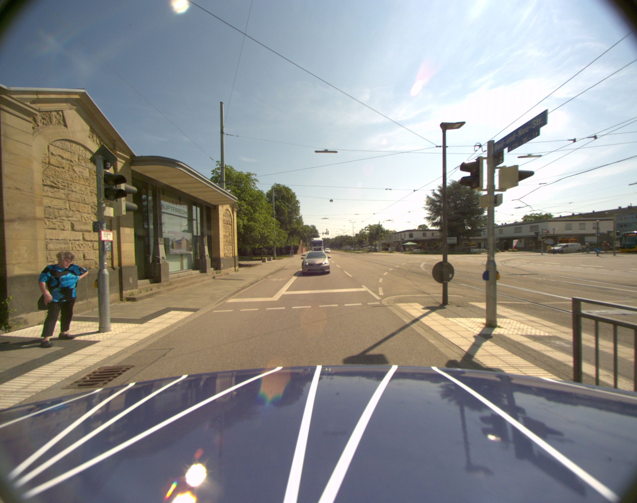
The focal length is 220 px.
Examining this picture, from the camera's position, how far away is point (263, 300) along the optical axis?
304 inches

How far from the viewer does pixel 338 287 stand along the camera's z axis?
31.8 ft

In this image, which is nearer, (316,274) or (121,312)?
(121,312)

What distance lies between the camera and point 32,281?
3.51m

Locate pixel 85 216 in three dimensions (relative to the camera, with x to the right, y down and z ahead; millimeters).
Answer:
(-4090, -660, 3902)

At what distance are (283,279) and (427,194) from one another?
198ft

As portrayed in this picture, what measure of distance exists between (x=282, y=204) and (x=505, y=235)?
5994 centimetres

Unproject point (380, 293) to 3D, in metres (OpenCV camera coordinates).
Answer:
(2.20, 1.45, 8.18)

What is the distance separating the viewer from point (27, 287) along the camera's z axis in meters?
3.43

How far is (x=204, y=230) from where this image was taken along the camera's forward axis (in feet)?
38.3

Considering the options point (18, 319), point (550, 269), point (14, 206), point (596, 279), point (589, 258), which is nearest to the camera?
point (18, 319)

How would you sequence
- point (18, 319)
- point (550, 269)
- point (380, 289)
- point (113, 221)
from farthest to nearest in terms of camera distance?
1. point (550, 269)
2. point (380, 289)
3. point (113, 221)
4. point (18, 319)

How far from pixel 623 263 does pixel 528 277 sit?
617 inches

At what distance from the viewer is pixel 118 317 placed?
18.1 feet

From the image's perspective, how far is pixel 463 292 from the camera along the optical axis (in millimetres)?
8319

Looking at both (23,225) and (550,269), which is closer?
(23,225)

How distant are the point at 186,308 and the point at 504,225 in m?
76.2

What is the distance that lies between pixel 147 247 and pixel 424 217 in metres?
65.6

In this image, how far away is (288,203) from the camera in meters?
47.7

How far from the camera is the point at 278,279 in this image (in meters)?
13.0

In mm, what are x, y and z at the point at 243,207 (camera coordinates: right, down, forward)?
(-6561, -4013, 19334)

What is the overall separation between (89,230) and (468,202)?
64431mm

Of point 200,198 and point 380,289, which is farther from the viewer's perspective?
point 200,198
